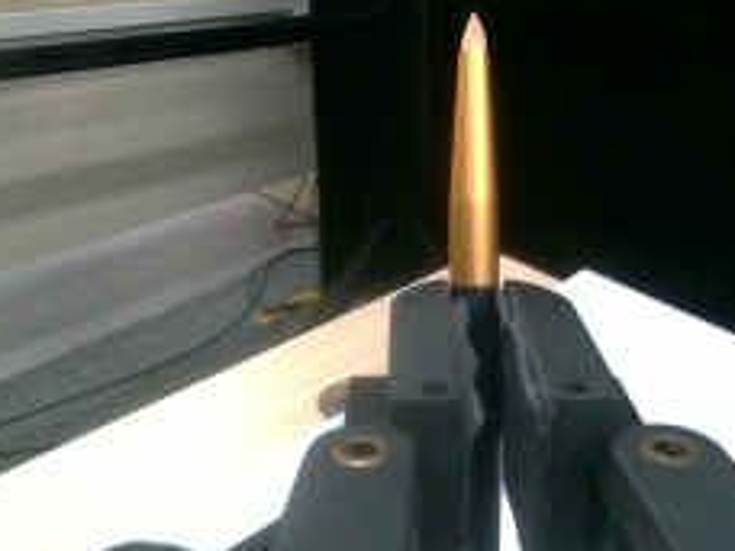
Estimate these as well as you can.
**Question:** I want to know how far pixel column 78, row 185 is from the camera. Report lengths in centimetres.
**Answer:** About 147.5 centimetres

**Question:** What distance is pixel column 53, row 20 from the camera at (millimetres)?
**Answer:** About 1209 millimetres

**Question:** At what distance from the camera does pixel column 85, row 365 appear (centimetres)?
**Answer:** About 162.4 centimetres

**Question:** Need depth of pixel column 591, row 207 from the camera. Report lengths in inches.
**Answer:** About 47.8 inches

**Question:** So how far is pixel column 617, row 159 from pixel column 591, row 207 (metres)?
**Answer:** About 0.102 metres

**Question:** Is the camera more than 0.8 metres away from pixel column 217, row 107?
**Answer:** Yep

